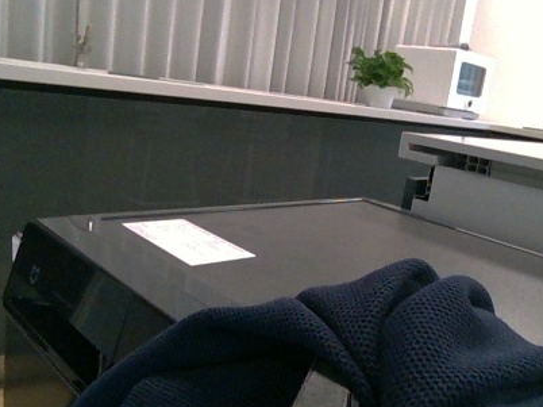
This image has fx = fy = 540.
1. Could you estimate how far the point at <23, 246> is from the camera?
52.2 cm
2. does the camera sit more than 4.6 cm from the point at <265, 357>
Yes
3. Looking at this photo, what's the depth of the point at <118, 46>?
194.5 cm
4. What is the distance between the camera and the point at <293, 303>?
9.4 cm
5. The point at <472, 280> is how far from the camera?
9.5 cm
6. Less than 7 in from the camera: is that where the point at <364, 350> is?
Yes
